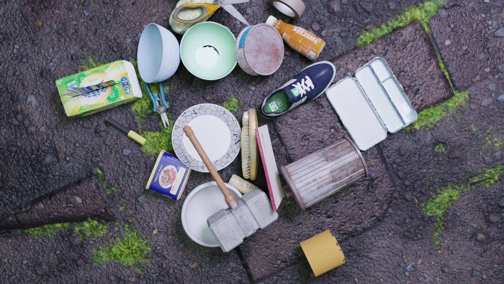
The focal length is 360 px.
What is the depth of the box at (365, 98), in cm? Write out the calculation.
Opposite edges: (358, 67), (396, 132)
Physical size ≈ 20.5 cm
Size in pixels = √((396 - 358)² + (132 - 67)²) = 75 px
Distance = focal length · physical size / size in pixels = 360 · 20.5 / 75 = 98.4 cm
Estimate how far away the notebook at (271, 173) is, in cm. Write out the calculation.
Opposite edges: (261, 126), (279, 205)
Physical size ≈ 21.2 cm
Size in pixels = √((279 - 261)² + (205 - 126)²) = 81 px
Distance = focal length · physical size / size in pixels = 360 · 21.2 / 81 = 94.2 cm
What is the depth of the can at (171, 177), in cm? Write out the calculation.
Opposite edges: (176, 157), (161, 193)
Physical size ≈ 11.0 cm
Size in pixels = √((176 - 161)² + (193 - 157)²) = 39 px
Distance = focal length · physical size / size in pixels = 360 · 11.0 / 39 = 101.5 cm
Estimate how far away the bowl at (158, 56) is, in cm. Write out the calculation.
Opposite edges: (153, 23), (153, 82)
Physical size ≈ 15.6 cm
Size in pixels = 82 - 23 = 59 px
Distance = focal length · physical size / size in pixels = 360 · 15.6 / 59 = 95.2 cm
